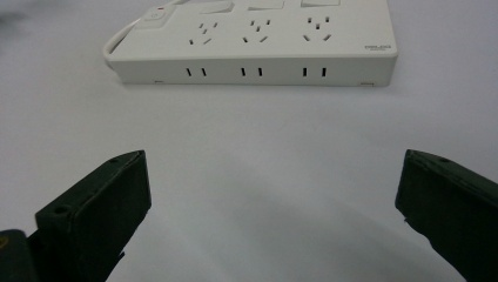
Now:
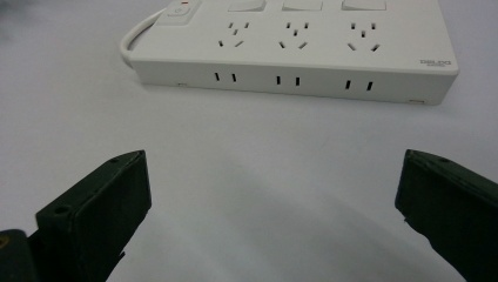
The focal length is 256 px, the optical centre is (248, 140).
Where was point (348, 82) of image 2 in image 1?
[304, 70]
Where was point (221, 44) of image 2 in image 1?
[191, 42]
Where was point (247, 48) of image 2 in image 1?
[214, 45]
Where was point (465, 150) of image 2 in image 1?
[407, 123]
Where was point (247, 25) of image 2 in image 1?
[215, 24]
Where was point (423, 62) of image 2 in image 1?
[367, 48]
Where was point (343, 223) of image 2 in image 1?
[297, 190]
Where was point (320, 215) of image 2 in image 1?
[276, 185]
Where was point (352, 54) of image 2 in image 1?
[307, 44]
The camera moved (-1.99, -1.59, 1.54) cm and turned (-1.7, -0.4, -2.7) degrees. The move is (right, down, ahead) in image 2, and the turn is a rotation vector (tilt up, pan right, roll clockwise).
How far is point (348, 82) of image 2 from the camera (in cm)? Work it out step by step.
Match in image 1: (304, 70)
Lens distortion: small
Without the rotation = (304, 70) rotated by (1.7, 0.4, 2.7) degrees = (310, 64)
Shift in x = 310 - 348 = -38 px
Pixels from centre = 310 - 248 = 62 px
Depth = (focal length * move right - pixels from centre * move ahead) / shift = (256 * (-1.99) - 62 * 1.54) / (-38) = (-509.44 - 95.48) / (-38) = -604.92 / (-38) = 15.9 cm
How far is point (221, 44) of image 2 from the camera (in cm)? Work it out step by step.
Match in image 1: (191, 42)
Lens distortion: small
Without the rotation = (191, 42) rotated by (1.7, 0.4, 2.7) degrees = (197, 31)
Shift in x = 197 - 221 = -24 px
Pixels from centre = 197 - 248 = -51 px
Depth = (focal length * move right - pixels from centre * move ahead) / shift = (256 * (-1.99) - (-51) * 1.54) / (-24) = (-509.44 - (-78.54)) / (-24) = -430.9 / (-24) = 18.0 cm
